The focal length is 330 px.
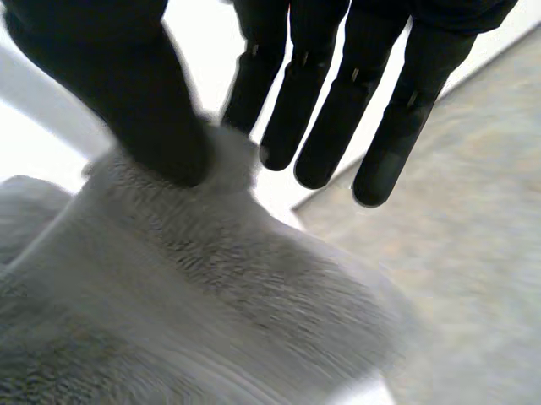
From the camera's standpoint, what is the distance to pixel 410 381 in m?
0.53

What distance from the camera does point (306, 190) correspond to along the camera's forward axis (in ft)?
2.79

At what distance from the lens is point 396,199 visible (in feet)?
2.38

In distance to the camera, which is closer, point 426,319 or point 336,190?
point 426,319

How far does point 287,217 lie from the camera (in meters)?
0.79

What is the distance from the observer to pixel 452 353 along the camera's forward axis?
51.6 cm

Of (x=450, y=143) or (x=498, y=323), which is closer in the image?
(x=498, y=323)

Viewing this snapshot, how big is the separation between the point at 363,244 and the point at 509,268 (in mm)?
258

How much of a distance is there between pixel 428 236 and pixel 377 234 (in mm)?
104

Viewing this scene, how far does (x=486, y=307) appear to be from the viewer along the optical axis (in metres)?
0.52

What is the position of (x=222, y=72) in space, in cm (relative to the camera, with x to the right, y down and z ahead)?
(-8.0, -22.8, 59.6)

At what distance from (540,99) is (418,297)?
0.46 metres

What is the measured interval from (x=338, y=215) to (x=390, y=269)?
0.19 metres

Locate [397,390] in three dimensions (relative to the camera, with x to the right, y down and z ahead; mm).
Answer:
(210, 308, 533)

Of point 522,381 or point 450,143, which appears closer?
point 522,381

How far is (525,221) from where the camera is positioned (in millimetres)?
551

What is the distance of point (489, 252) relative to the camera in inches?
22.04

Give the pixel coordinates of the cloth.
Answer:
(211, 295)
